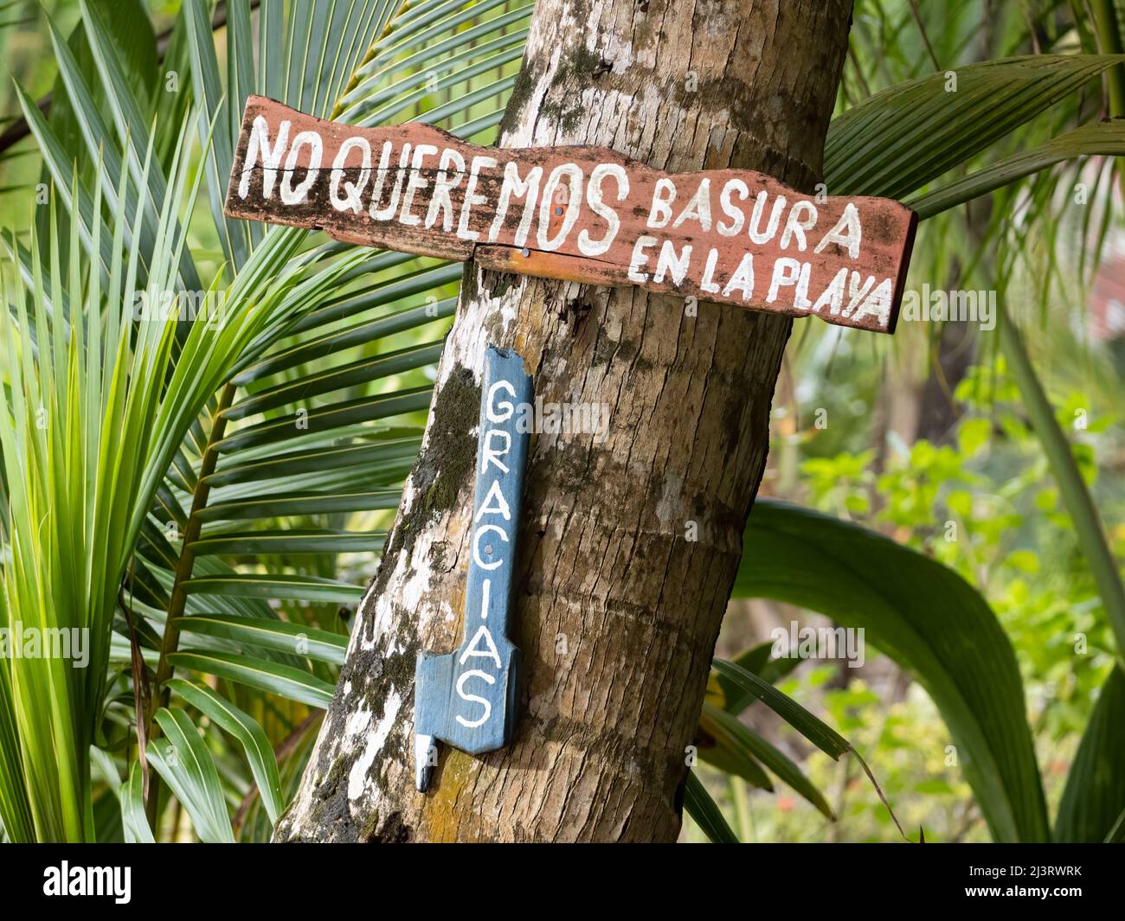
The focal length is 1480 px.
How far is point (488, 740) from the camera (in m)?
1.29
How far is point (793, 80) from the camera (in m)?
1.33
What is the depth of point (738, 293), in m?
1.29
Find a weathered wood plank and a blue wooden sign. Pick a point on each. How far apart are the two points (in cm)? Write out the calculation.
Weathered wood plank: pixel (575, 214), depth ≈ 130.5 cm
Blue wooden sign: pixel (485, 647), depth ≈ 128.7 cm
Gap in the image plane ≈ 38.8 cm
Depth gap = 130.5 - 128.7 = 1.8 cm
Distance = √(gap in the image plane² + depth gap²) = √(38.8² + 1.8²) = 38.8 cm
